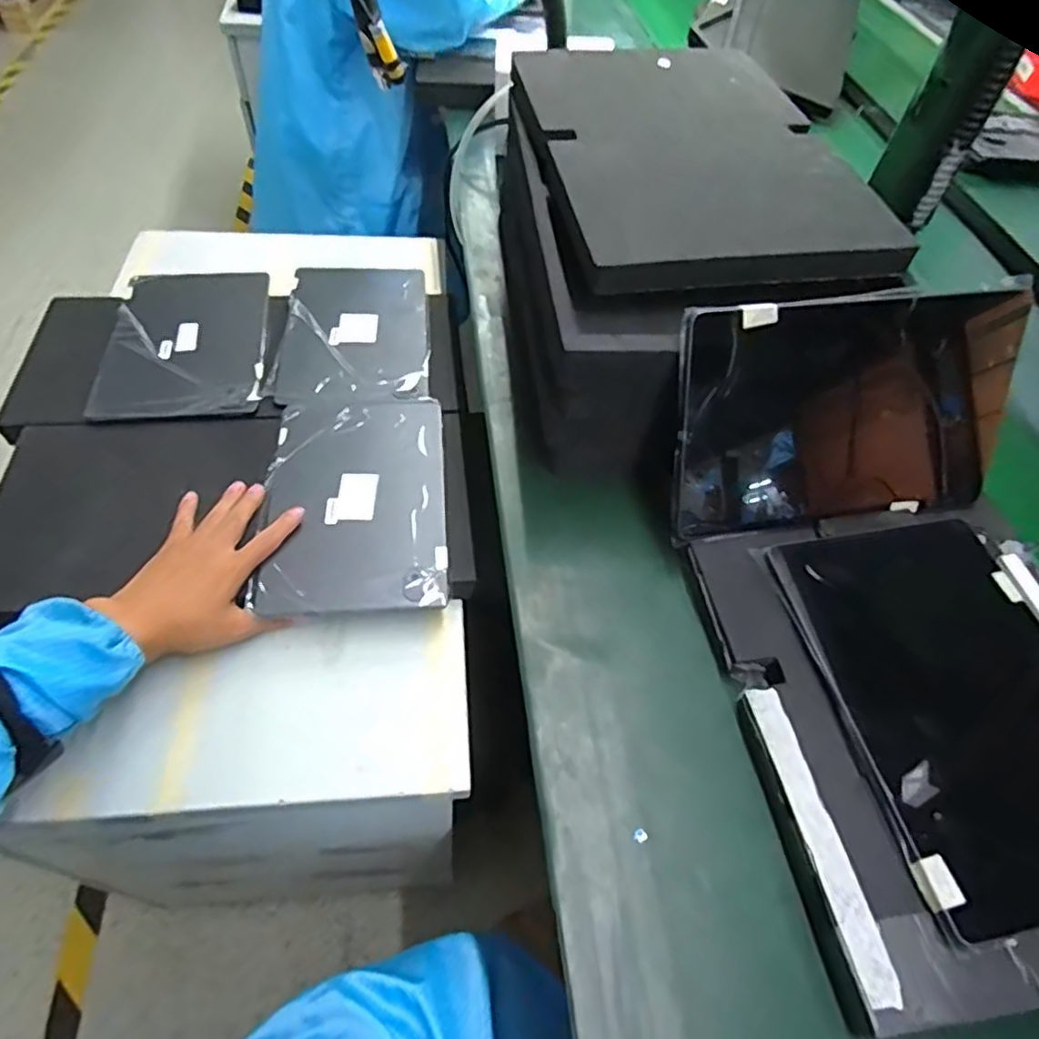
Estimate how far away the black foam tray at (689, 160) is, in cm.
59.3
